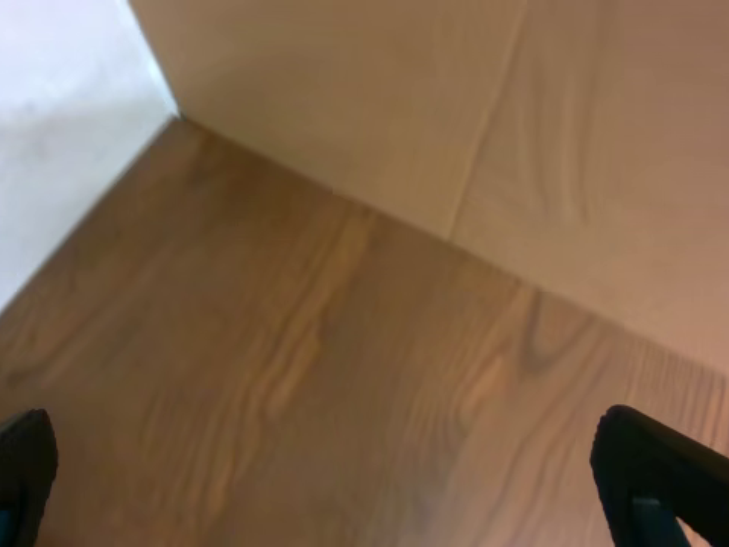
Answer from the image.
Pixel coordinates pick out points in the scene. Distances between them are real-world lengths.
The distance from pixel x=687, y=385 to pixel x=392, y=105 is 42.2 centimetres.
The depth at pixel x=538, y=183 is 43.7 centimetres.
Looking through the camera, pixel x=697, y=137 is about 33.1 centimetres away.
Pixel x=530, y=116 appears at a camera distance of 38.2 centimetres.
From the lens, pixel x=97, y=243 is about 59.8 centimetres away.
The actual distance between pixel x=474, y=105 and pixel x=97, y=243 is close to 47.8 centimetres.
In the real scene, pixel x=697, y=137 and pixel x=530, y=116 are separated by 10.7 centimetres, point to point.
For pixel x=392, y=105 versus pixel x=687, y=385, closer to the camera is pixel x=392, y=105.
